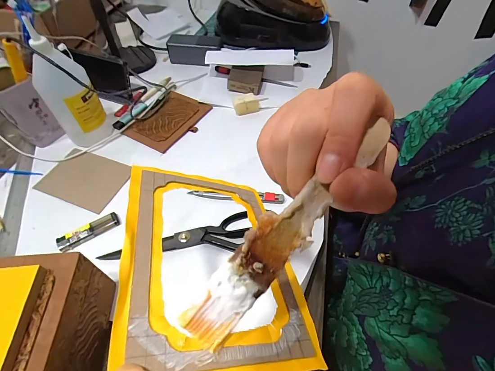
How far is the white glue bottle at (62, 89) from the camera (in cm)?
43.9
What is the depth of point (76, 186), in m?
0.449
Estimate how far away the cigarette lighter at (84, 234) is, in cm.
38.8
